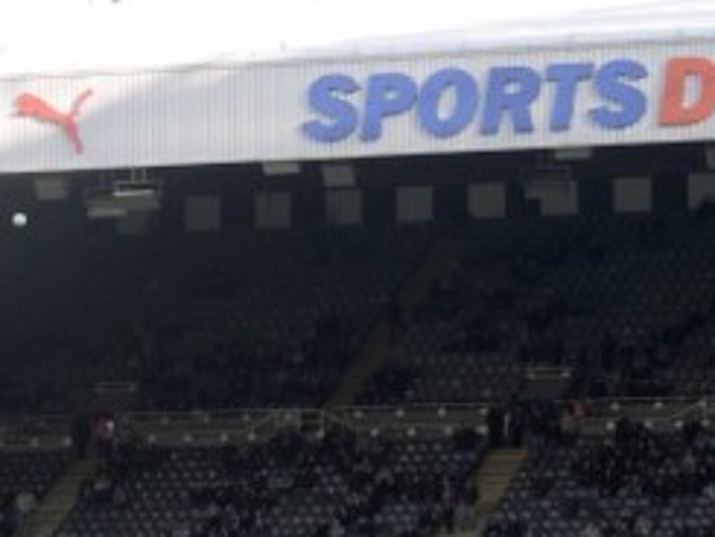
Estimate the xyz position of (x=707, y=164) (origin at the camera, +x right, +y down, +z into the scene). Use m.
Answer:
(7.20, -2.13, 75.49)

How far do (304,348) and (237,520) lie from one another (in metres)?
6.33

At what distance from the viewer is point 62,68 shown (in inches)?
2479

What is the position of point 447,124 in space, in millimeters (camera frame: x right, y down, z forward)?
(1511, -2411, 61377)

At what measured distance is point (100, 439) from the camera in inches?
3079

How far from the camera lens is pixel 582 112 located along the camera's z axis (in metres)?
60.8

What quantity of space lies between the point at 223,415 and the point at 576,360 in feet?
25.2

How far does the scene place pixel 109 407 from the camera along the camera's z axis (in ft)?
260

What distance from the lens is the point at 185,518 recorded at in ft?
245

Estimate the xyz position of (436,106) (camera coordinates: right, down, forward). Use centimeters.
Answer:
(132, -270, 6139)

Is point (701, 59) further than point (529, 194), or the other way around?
point (529, 194)

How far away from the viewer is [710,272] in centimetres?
7794

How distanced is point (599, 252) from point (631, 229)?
89cm

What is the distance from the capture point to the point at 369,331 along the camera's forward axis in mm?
79436

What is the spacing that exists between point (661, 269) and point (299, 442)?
8775 millimetres

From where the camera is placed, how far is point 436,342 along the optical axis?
78.5m

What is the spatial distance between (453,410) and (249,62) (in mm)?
16302

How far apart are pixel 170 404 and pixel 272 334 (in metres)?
2.78

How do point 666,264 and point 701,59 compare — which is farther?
point 666,264

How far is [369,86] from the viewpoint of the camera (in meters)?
61.5

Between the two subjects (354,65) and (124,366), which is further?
(124,366)
